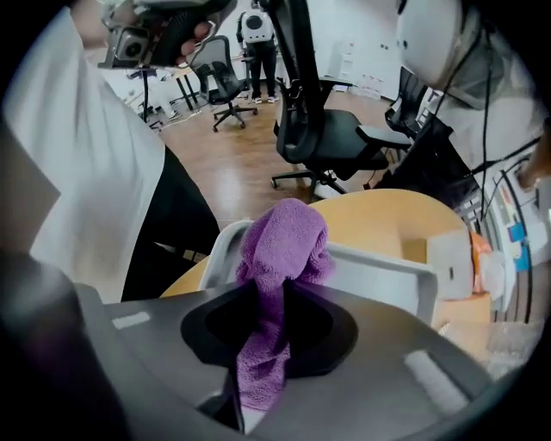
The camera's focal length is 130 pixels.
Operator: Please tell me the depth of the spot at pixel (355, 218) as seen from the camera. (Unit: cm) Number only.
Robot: 14.9
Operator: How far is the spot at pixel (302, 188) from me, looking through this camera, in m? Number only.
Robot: 1.028
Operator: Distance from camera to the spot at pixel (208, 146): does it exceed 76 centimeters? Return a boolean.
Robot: True
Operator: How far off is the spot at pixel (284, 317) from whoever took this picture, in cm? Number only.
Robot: 8.9
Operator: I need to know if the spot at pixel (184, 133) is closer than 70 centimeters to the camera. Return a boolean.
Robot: False
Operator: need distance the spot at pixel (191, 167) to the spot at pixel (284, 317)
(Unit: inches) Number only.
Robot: 58.5
